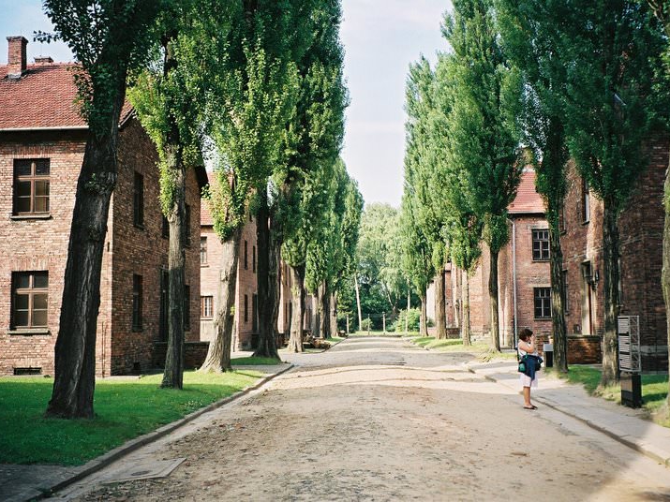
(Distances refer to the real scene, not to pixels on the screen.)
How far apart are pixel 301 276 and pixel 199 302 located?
7.55 metres

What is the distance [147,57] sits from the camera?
11.6 m

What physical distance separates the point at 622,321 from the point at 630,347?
915 mm

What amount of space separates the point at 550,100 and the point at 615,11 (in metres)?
2.29

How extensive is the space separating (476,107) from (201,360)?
14.5m

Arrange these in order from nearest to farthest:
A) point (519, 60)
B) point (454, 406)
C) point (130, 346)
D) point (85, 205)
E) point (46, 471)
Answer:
point (46, 471) < point (85, 205) < point (454, 406) < point (519, 60) < point (130, 346)

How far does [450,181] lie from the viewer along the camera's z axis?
104ft

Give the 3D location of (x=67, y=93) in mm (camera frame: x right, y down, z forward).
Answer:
(-8876, -5248, 22424)

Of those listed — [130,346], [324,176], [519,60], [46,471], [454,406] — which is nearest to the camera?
[46,471]

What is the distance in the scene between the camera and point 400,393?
48.6 feet

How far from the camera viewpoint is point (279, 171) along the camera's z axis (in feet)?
93.0

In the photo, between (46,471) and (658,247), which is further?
(658,247)

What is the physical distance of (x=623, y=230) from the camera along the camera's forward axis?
21.2 m

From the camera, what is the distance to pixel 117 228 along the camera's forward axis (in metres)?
20.8

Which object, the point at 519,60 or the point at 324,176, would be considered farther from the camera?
the point at 324,176

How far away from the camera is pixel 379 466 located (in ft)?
24.2

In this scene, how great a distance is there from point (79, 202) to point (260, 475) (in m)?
5.67

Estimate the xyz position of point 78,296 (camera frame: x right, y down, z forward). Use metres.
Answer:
(-3.97, 0.70, 10.43)

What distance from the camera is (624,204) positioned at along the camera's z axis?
1479cm

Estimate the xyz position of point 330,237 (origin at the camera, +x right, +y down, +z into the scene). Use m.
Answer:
(-0.33, -0.96, 47.94)

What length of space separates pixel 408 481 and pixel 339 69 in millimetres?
26835

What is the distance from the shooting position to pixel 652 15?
13.4 metres

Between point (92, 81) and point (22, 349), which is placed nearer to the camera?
point (92, 81)
